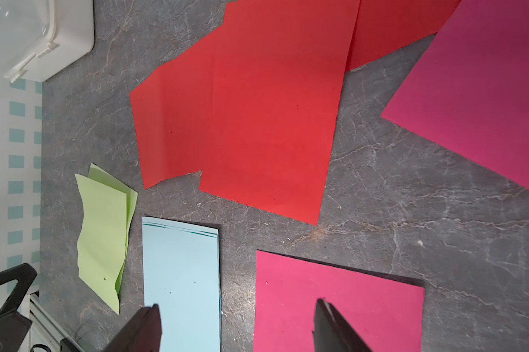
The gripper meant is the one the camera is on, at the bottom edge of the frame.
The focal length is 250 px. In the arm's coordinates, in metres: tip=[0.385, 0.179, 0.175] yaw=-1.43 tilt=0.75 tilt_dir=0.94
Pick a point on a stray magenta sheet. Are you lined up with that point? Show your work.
Stray magenta sheet: pixel (497, 86)
Where the gripper would land if lowered vertically: (331, 249)
Offset right in the image ≈ 0.110 m
Offset up in the image ≈ 0.116 m
Image right, in the arm's axes = (cos(yaw), sin(yaw)) = (cos(-1.43), sin(-1.43)) = (0.140, -0.990)
Image up, in the arm's axes = (-sin(yaw), cos(yaw)) = (0.990, 0.140)
Move = offset right × image right + offset up × image up = 0.110 × (0.140, -0.990) + 0.116 × (0.990, 0.140) = (0.130, -0.093) m
Target = tip + move = (0.385, 0.179) + (0.130, -0.093) = (0.515, 0.086) m
Distance to move = √(0.130² + (-0.093)²) = 0.160 m
Lined up (within 0.02 m)? 0.160 ≥ 0.02, so no
